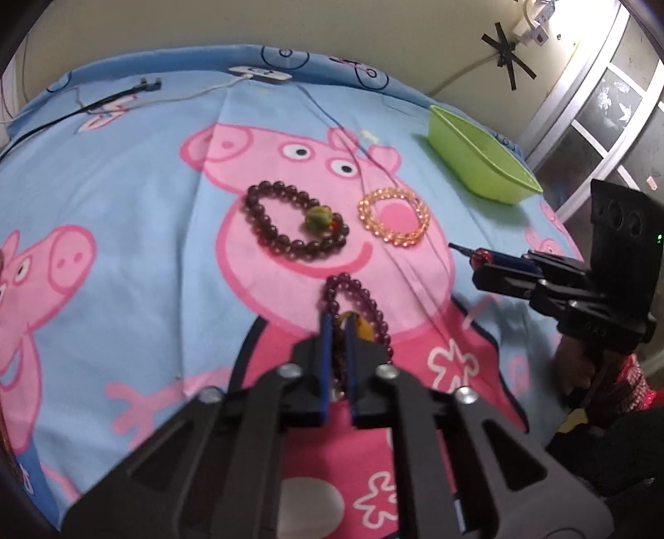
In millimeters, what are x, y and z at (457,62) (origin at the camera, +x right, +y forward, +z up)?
(257, 371, 422)

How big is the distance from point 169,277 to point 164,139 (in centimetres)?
14.2

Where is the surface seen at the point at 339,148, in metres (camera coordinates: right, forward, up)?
(0.004, 0.235, 0.112)

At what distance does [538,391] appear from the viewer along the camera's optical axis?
0.484 ft

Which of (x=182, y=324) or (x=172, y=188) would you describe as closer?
(x=182, y=324)

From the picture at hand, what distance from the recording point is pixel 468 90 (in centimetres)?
43.1

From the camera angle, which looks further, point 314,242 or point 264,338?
point 314,242

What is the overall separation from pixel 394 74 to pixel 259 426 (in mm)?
550

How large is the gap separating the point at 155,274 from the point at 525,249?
1.209 ft

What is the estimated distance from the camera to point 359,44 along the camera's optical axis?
33.1cm

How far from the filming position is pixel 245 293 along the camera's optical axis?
126mm

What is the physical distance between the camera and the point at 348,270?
0.509 ft

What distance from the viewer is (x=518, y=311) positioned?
189 millimetres

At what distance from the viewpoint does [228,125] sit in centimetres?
20.4

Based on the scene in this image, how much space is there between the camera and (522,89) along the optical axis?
1.380 feet

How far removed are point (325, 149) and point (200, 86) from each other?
0.674 feet

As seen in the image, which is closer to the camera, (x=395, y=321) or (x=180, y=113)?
(x=395, y=321)

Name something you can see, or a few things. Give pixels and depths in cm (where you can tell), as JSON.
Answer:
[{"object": "blue cartoon-pig blanket", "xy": [125, 174], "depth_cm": 13.6}, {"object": "amber bead bracelet", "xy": [376, 220]}, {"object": "green tub", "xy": [477, 154], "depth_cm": 24.1}, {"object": "dark bead bracelet", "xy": [270, 226]}, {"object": "purple bead bracelet", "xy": [370, 304]}]
